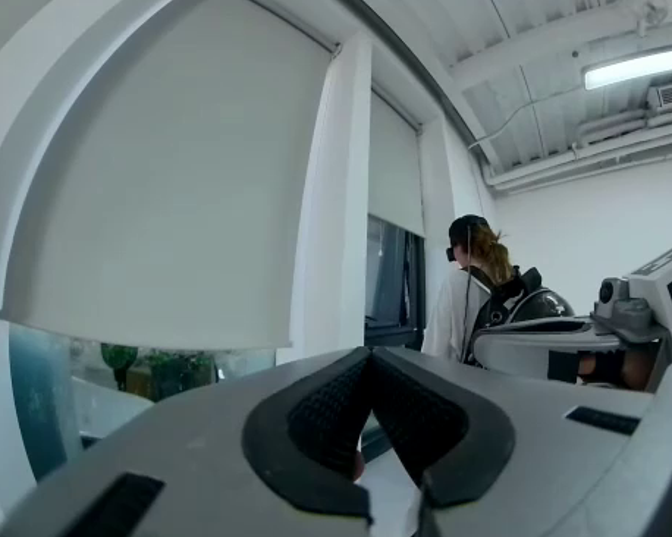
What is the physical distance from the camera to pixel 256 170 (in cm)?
61.3

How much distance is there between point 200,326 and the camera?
19.83 inches

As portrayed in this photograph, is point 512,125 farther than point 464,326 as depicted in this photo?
Yes

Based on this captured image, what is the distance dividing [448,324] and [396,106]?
4.444 feet

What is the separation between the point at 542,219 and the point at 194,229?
113.87 inches

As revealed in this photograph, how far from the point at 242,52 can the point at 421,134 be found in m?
1.243

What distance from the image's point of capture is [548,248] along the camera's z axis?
1704mm

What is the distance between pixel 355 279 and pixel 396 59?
132.5 cm

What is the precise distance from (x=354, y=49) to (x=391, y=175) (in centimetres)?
66.0

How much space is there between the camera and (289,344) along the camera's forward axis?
2.124 feet

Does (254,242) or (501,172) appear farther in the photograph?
(501,172)

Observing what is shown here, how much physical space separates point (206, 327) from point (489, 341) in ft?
1.894

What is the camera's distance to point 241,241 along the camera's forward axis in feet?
1.913

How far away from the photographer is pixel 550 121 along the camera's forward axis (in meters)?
1.202

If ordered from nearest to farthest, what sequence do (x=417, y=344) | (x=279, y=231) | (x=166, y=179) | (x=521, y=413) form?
(x=521, y=413) < (x=166, y=179) < (x=279, y=231) < (x=417, y=344)

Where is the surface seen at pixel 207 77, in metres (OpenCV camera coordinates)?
(-0.419, -0.568, 0.493)

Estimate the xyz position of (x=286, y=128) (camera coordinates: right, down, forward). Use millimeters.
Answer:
(-184, -483, 680)

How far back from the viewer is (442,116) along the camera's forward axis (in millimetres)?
1235

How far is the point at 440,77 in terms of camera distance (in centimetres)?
100.0

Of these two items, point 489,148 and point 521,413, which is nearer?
point 521,413

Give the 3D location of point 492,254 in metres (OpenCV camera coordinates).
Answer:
(0.513, -0.035, 0.623)

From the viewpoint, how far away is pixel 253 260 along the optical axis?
0.600 m

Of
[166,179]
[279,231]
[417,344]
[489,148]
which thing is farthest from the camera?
[489,148]
